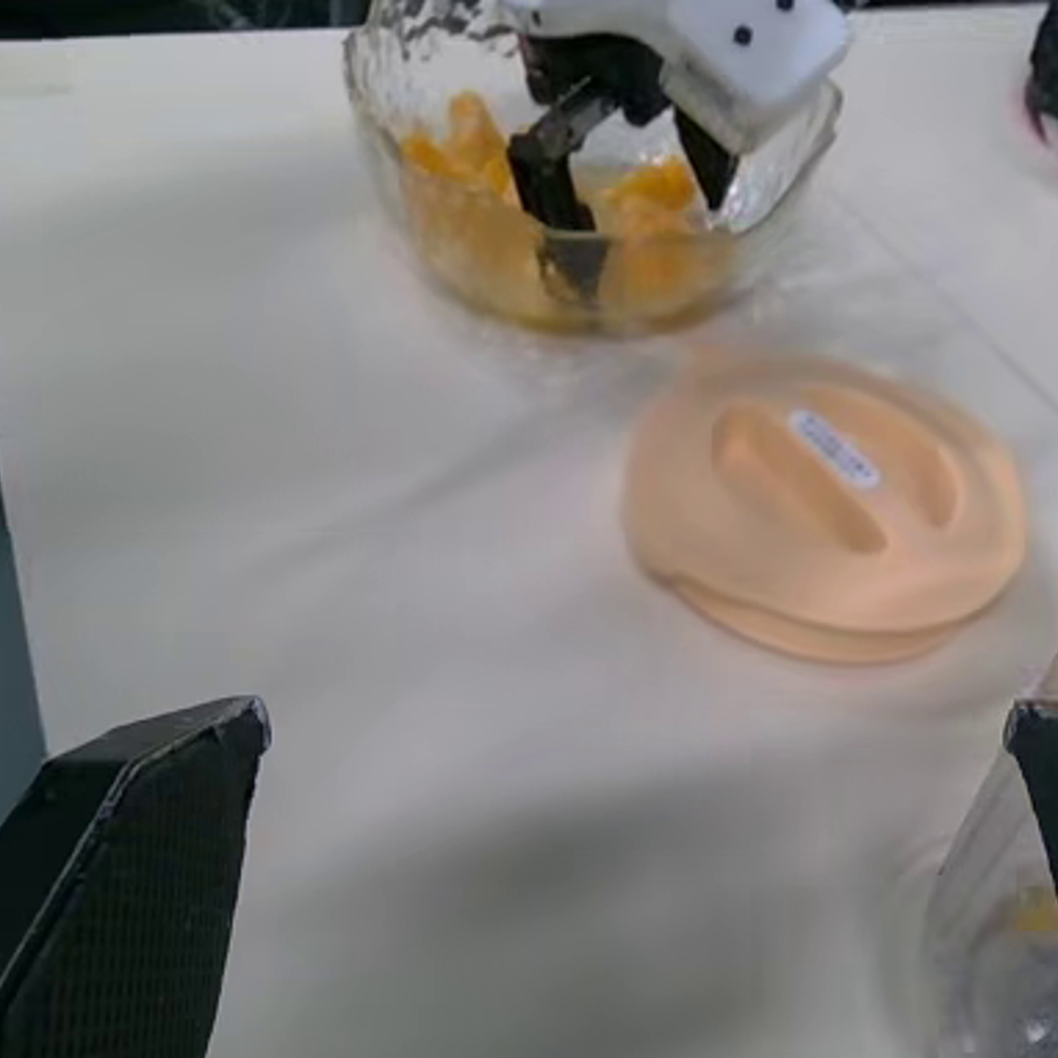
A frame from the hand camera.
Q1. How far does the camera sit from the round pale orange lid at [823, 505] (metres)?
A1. That's 0.337 metres.

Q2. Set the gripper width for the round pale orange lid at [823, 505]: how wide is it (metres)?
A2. It measures about 0.124 metres.

